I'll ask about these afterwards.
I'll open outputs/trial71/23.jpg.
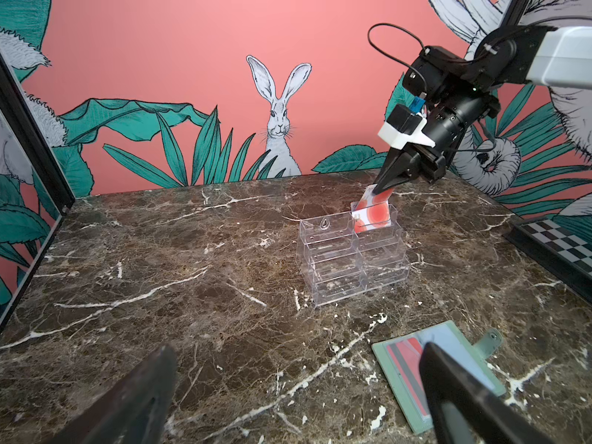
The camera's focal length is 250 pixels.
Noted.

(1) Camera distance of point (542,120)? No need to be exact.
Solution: 0.68m
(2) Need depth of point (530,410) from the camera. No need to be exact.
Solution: 0.34m
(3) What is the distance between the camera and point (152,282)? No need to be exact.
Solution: 0.43m
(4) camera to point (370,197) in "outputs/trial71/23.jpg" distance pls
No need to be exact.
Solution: 0.44m
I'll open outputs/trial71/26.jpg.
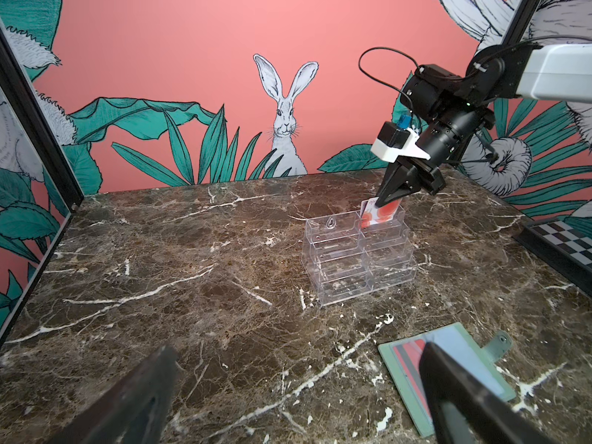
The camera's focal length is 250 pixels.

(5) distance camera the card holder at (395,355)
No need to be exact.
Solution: 0.37m
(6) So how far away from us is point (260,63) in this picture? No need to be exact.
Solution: 0.58m
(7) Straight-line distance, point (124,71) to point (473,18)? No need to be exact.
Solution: 0.89m
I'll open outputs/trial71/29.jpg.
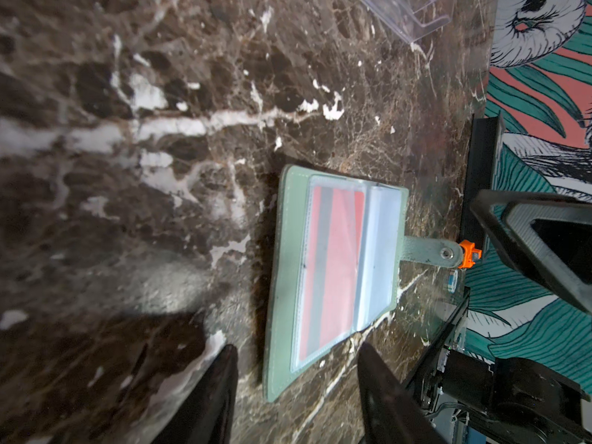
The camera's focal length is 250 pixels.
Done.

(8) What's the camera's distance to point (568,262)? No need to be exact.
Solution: 0.17m
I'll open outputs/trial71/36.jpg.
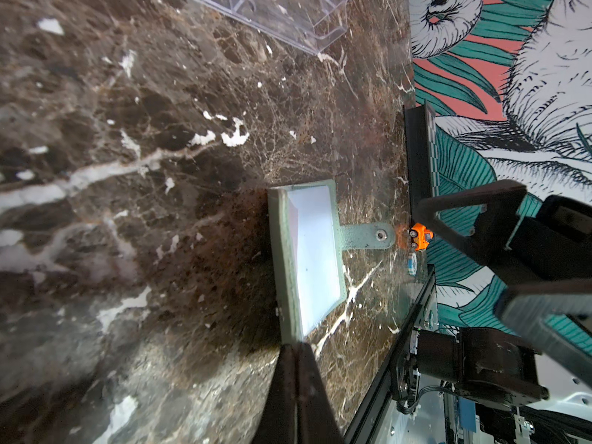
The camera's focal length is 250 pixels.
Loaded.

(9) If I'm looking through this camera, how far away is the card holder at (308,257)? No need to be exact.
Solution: 0.18m
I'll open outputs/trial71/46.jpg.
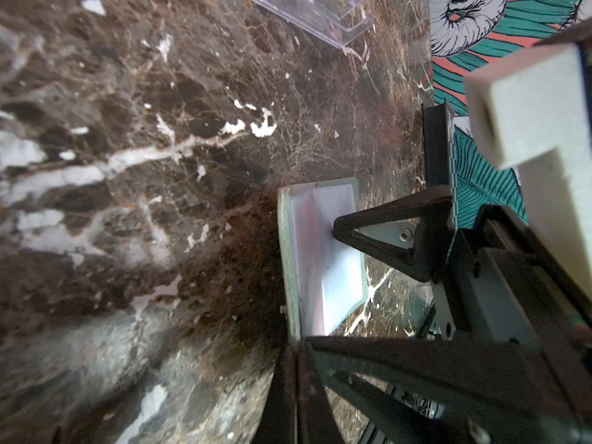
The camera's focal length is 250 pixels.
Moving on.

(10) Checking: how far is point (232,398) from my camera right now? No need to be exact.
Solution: 0.12m
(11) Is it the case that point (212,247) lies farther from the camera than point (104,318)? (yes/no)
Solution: Yes
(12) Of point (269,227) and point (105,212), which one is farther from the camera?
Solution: Point (269,227)
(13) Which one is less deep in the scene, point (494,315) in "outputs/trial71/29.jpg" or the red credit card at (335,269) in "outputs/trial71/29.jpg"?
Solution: The red credit card at (335,269) in "outputs/trial71/29.jpg"
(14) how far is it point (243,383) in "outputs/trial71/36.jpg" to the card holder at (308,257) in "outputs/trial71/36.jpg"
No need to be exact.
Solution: 0.08m
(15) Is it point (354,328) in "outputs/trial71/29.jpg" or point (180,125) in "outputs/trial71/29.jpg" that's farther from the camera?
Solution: Point (354,328) in "outputs/trial71/29.jpg"
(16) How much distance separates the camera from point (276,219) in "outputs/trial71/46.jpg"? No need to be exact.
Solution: 0.15m
